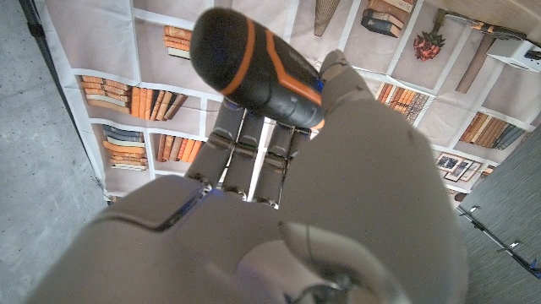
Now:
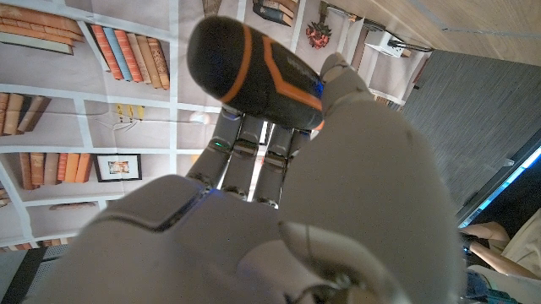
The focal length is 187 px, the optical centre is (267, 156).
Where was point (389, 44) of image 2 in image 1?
[527, 55]
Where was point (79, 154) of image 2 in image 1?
[194, 141]
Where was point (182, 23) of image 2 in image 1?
[293, 37]
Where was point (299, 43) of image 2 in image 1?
[403, 54]
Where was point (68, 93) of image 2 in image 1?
[198, 93]
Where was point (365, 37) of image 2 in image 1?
[489, 47]
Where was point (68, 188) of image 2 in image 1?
[182, 165]
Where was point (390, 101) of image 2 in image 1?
[511, 125]
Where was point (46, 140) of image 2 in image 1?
[178, 127]
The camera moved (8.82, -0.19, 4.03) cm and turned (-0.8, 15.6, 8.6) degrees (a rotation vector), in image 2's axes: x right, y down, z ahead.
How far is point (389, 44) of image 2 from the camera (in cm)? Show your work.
Same point in image 1: (527, 55)
Lens distortion: small, but non-square pixels can throw off triangulation
Depth by eye ≈ 64.0 cm
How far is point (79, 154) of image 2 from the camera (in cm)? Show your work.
Same point in image 1: (194, 141)
Lens distortion: small
With the camera's turn undone = (194, 141) rotated by (0.8, -15.6, -8.6) degrees = (125, 153)
Disparity in x = 125 − 79 = 46 px
Pixels from centre = 125 − 267 = -142 px
Depth = (focal length × move right − pixels from centre × move ahead) / disparity = (187 × 8.82 − (-142) × 4.03) / 46 = (1649.34 − (-572.26)) / 46 = 2221.6 / 46 = 48.3 cm
